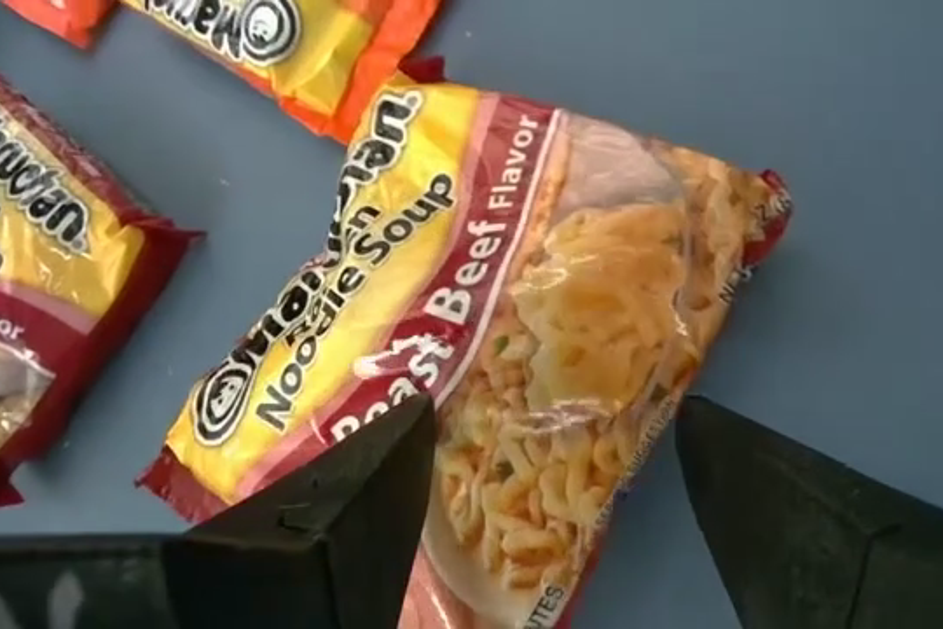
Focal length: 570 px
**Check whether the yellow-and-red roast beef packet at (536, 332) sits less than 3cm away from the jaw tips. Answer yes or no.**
Yes

